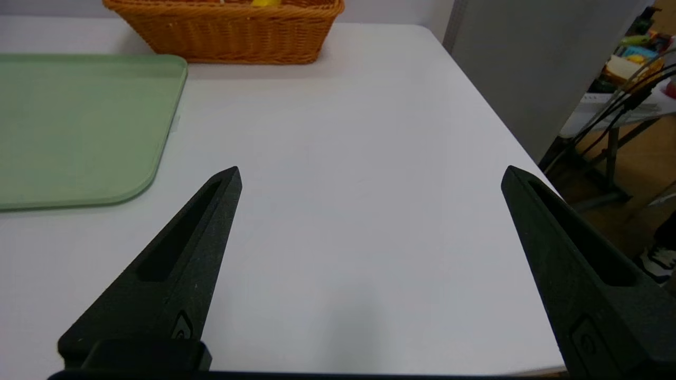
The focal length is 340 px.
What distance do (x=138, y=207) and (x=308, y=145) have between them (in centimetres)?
17.3

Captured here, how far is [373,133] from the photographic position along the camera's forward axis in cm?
40.0

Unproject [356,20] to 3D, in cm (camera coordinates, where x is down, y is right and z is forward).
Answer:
(-31.7, 2.8, 62.8)

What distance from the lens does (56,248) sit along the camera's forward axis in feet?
0.87

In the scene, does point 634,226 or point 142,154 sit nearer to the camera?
point 142,154

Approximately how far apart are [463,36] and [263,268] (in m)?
0.68

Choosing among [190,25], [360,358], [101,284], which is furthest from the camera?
[190,25]

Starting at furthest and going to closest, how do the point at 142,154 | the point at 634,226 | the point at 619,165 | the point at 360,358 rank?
the point at 619,165, the point at 634,226, the point at 142,154, the point at 360,358

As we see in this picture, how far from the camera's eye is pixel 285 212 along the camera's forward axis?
30.9 centimetres

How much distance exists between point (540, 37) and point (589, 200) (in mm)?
1026

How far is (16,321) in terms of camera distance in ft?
0.75

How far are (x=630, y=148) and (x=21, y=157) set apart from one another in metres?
2.31

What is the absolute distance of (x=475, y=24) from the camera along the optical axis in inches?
27.55

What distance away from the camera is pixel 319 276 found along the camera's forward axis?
268 millimetres

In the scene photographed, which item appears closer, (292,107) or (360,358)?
(360,358)

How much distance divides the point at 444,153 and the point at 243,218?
228mm

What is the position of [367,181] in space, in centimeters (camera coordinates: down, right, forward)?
(-1.1, 2.7, 34.6)

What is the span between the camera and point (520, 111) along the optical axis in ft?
2.71

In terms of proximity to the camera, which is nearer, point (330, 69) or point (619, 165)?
point (330, 69)

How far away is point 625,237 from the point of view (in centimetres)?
133.4

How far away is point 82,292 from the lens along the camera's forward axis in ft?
0.80

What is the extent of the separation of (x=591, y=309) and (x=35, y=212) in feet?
1.24

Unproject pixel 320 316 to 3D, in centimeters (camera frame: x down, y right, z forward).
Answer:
(8.9, -1.4, 24.5)
